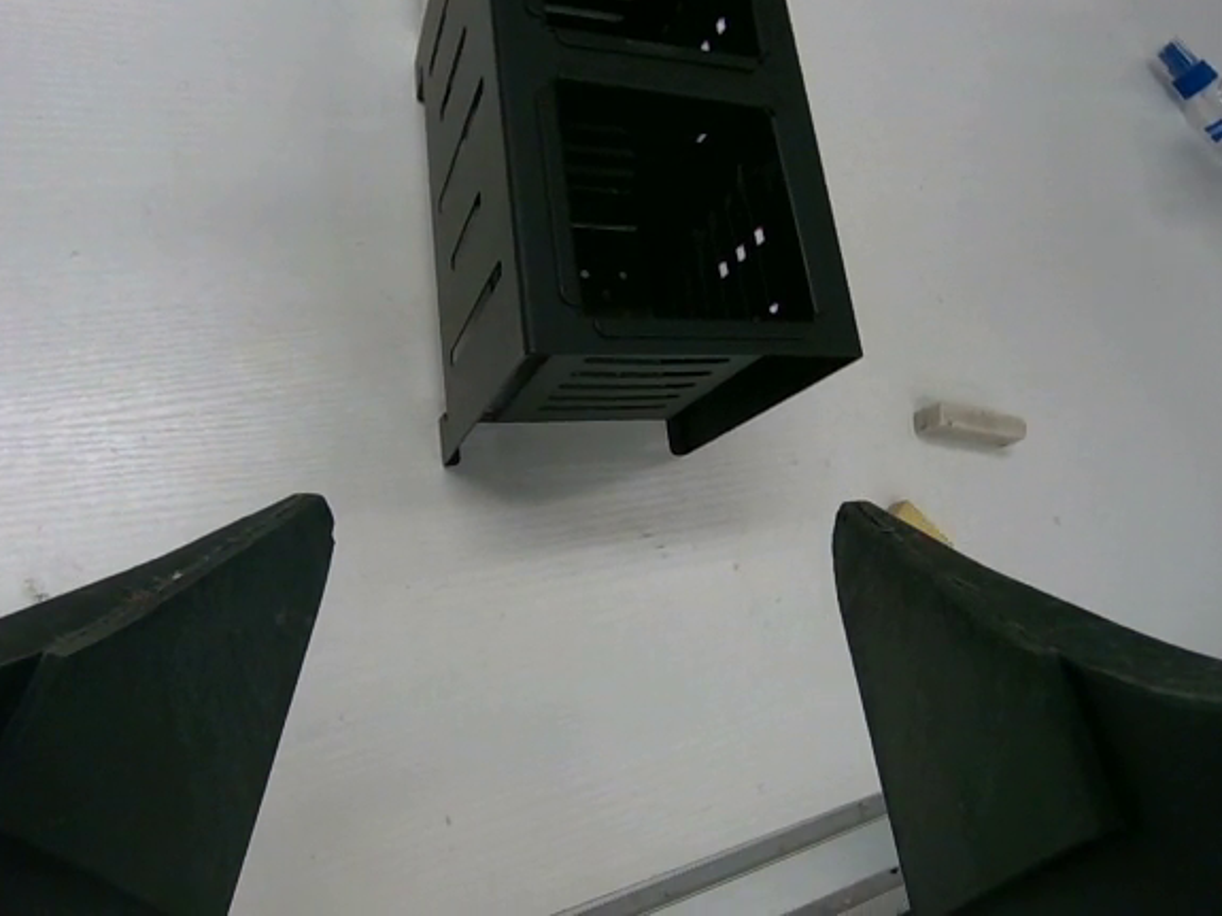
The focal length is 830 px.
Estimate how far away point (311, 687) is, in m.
0.290
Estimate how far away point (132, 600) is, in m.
0.094
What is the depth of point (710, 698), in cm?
33.8
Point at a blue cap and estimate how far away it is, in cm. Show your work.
Location: (1191, 71)
Opposite edges: (1162, 48), (1201, 87)
Size in the image = √((1201 - 1162)² + (87 - 48)²) = 55 px
True size ≈ 3.8 cm
Distance = focal length · true size / size in the image = 830 · 3.8 / 55 = 57.3 cm
